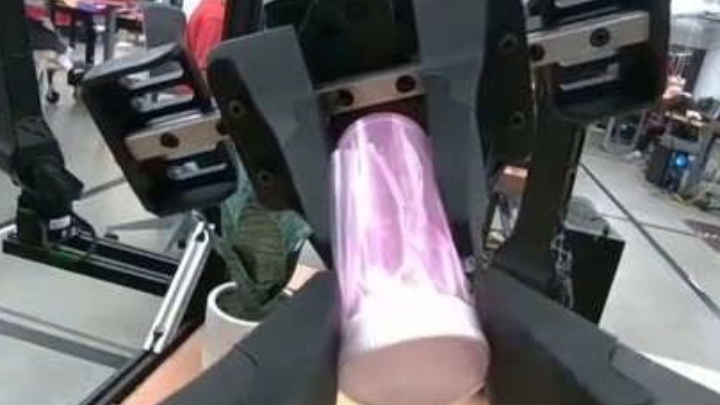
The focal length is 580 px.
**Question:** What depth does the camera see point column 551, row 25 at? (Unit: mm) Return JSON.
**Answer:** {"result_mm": 180}

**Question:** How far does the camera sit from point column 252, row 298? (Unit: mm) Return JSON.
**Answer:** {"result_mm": 564}

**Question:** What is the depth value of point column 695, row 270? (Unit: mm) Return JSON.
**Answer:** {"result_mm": 3742}

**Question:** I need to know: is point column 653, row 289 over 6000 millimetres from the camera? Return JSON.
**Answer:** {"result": false}

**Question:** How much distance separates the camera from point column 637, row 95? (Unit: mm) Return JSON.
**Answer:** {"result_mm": 190}

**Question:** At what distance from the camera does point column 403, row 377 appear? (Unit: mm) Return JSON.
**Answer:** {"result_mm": 94}

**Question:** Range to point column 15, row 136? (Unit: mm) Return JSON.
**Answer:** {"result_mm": 674}

